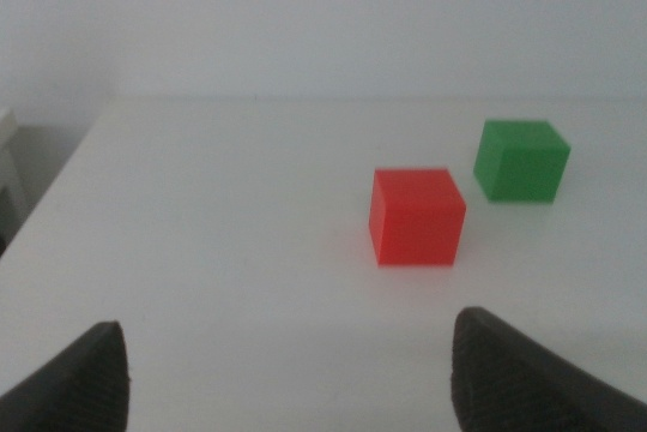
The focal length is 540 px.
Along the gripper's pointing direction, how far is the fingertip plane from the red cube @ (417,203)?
About 218 millimeters.
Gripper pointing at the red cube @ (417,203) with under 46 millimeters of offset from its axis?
Nope.
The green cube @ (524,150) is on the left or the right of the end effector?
Right.
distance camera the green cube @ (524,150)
About 408 millimeters.
